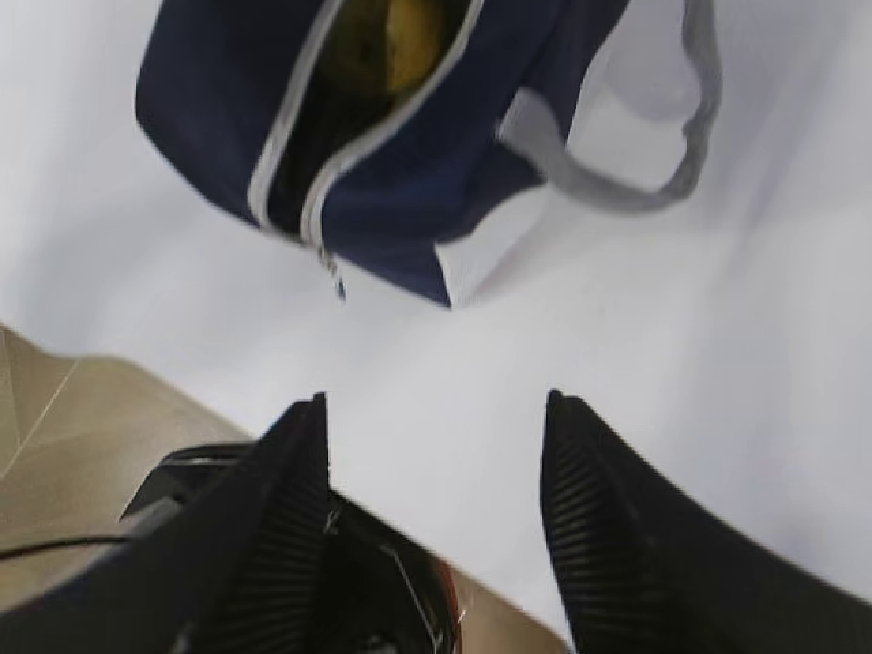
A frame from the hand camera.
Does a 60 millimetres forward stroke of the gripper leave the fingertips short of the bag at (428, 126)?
Yep.
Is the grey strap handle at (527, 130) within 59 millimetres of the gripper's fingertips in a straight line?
Nope.
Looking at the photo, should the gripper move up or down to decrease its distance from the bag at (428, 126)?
Up.
